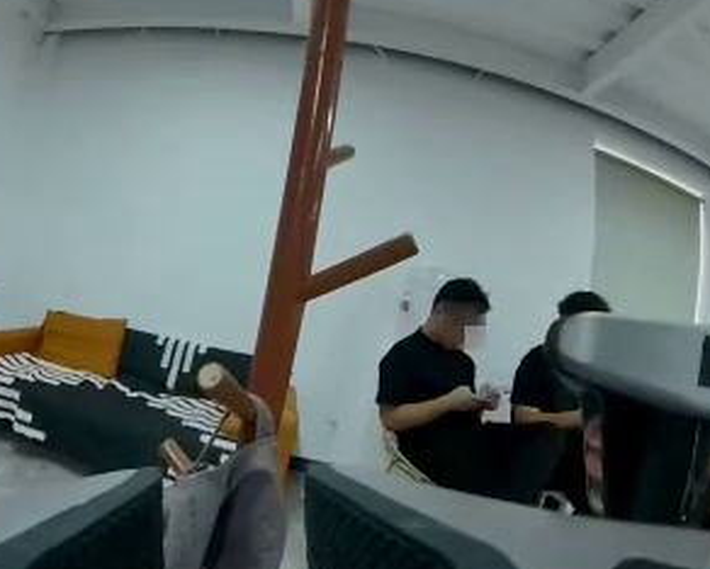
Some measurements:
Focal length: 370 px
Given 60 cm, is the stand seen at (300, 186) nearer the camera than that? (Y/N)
Y
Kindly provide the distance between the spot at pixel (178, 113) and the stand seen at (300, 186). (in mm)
2209 mm
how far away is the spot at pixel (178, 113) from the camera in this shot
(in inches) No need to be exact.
78 in
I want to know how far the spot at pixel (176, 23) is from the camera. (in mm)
1851 mm
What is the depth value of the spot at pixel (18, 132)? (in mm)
1719 mm
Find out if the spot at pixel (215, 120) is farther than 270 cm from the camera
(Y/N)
N
